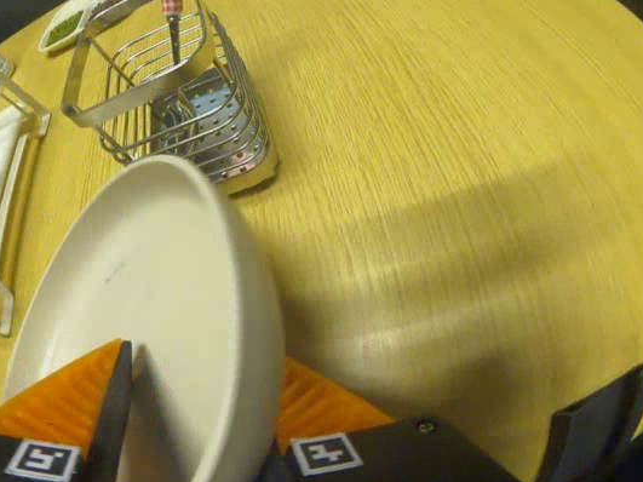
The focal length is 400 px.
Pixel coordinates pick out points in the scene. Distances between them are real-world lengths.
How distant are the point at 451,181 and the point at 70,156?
27.8 cm

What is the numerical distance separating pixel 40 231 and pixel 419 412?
276mm

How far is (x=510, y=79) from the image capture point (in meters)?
0.203

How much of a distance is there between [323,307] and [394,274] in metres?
0.034

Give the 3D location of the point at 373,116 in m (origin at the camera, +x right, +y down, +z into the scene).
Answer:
(0.033, -0.077, 0.214)

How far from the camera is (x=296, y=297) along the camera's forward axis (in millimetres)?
179

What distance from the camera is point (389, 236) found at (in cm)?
18.1

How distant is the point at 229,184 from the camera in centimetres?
20.0

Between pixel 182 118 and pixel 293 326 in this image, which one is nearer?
pixel 293 326

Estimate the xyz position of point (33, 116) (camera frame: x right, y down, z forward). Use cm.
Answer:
(-27.0, -13.5, 28.8)

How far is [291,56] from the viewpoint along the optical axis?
0.832 feet

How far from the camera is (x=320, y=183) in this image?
20.2 centimetres

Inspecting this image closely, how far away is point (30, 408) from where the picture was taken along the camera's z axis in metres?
0.078

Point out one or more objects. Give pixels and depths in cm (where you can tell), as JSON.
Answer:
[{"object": "wire basket", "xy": [176, 102]}, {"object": "white plate", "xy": [156, 308]}, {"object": "wooden table", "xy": [484, 139], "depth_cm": 19.1}, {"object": "small white divided tray", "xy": [87, 11]}]

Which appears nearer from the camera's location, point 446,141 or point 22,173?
point 446,141

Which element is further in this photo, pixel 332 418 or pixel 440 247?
pixel 440 247

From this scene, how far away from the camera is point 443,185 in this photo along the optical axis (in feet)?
0.611

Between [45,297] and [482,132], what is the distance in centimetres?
25.4
